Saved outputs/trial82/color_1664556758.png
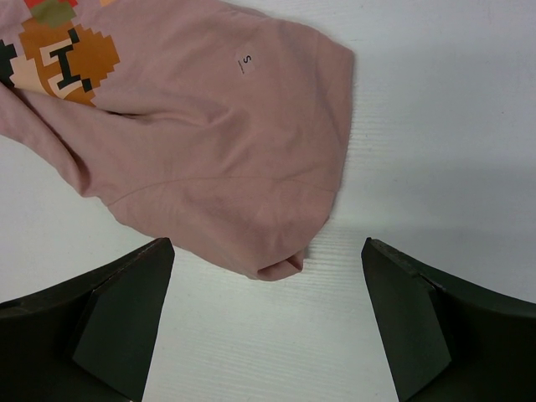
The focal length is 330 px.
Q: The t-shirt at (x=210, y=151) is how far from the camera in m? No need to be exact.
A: 0.28 m.
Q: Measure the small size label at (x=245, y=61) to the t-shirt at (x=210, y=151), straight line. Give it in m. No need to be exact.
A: 0.08 m.
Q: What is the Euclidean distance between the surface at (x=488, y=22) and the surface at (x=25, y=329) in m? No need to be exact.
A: 0.29 m.
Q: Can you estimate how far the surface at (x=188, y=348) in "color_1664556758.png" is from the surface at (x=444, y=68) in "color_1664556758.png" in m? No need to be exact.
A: 0.32 m.
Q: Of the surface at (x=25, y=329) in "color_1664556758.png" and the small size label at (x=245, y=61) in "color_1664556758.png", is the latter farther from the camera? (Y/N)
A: Y.
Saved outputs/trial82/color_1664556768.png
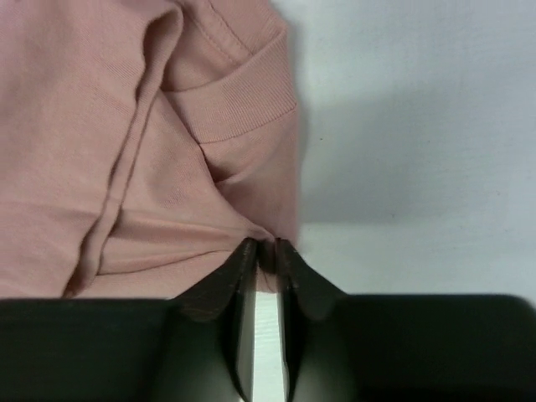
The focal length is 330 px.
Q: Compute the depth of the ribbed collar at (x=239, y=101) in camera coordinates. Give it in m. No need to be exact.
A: 0.13 m.
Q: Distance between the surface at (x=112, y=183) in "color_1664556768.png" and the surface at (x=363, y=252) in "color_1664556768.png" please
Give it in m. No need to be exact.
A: 0.13 m.
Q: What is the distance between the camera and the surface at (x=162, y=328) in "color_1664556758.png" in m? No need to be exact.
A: 0.32 m.
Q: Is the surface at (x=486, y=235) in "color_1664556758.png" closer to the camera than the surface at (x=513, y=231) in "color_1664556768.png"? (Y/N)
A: N.
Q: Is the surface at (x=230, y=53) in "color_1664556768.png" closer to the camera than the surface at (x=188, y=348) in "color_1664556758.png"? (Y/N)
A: Y.
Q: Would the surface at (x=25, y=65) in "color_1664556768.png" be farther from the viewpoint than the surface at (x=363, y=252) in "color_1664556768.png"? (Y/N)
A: N.
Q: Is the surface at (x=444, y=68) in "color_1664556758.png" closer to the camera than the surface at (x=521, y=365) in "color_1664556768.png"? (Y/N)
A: N.
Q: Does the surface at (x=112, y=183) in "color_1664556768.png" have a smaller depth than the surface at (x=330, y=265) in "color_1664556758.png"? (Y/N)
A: Y.
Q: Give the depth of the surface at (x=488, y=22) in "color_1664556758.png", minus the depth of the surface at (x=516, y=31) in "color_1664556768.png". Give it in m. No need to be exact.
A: 0.09 m.
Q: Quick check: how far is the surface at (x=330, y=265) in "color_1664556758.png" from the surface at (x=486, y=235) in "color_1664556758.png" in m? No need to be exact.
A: 0.11 m.
